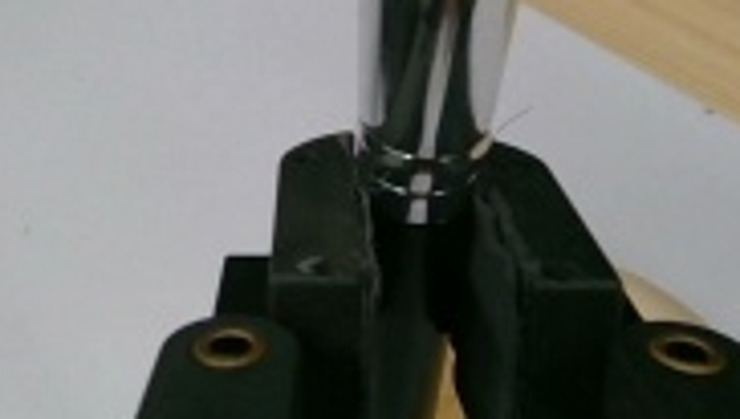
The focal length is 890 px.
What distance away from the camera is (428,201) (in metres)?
0.090

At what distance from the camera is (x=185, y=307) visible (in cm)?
29.7

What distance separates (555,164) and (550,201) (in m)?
0.222

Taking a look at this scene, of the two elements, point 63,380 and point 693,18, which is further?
point 693,18

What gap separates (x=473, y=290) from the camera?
3.56 inches

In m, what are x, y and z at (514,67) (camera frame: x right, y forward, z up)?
(0.054, 0.334, 0.054)

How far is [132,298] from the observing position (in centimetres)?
30.2

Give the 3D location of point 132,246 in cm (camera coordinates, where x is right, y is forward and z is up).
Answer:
(-8.5, 31.4, -1.3)

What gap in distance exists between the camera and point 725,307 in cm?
27.3

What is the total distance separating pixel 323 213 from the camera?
3.34 inches

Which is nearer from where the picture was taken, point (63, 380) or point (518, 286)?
point (518, 286)

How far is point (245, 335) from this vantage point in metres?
0.072

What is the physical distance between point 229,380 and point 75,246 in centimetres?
26.9

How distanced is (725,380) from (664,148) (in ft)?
0.820

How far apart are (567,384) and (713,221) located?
231 millimetres

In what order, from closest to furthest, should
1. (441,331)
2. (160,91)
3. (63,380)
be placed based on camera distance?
1. (441,331)
2. (63,380)
3. (160,91)

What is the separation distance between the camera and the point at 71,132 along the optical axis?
0.350 metres

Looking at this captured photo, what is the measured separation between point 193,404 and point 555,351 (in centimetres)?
3.1

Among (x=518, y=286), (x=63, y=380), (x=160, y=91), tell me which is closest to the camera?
(x=518, y=286)

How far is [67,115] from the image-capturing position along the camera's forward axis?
355mm

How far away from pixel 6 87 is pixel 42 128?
0.034 meters

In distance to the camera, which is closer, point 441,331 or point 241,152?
point 441,331

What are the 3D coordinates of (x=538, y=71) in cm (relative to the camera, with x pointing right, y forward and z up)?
(6.2, 33.0, 5.2)
